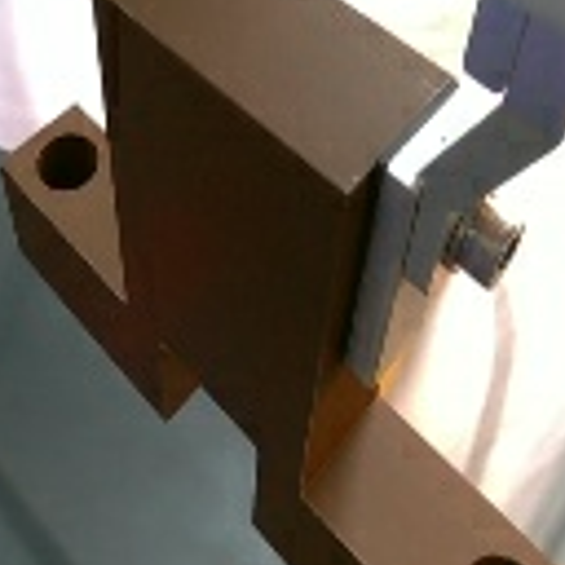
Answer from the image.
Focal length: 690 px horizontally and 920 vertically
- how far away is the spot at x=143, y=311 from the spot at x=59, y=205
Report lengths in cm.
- ~5 cm
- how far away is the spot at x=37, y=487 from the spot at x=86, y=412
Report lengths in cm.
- ~6 cm
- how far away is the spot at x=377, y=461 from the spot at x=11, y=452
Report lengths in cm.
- ~44 cm
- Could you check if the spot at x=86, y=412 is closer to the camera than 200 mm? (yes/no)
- no
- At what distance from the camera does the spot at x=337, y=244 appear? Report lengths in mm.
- ~133 mm
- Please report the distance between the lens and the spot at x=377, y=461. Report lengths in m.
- ~0.20 m
